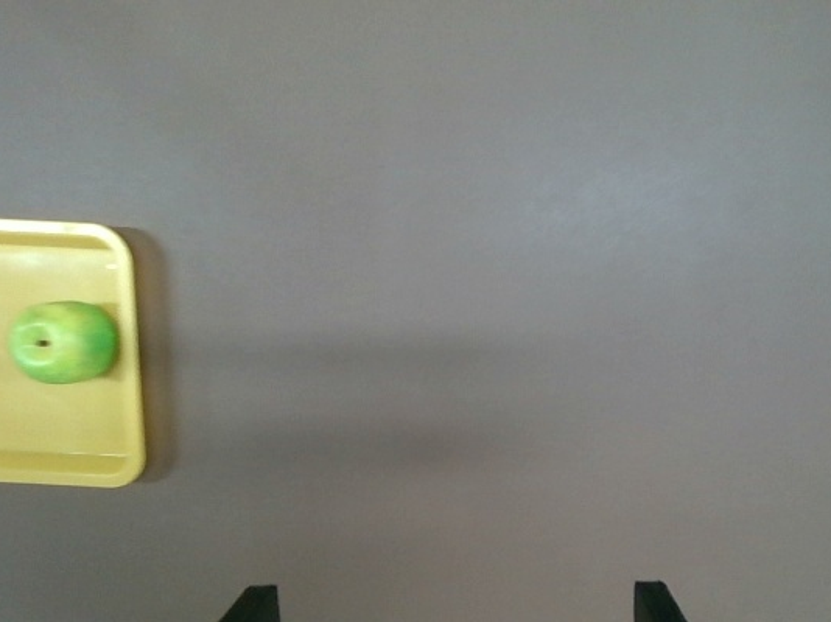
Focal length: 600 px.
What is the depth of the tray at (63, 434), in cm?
59.8
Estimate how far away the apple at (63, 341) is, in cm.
55.7
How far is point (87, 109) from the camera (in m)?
0.571
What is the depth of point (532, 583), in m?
0.642
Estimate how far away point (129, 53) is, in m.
0.560
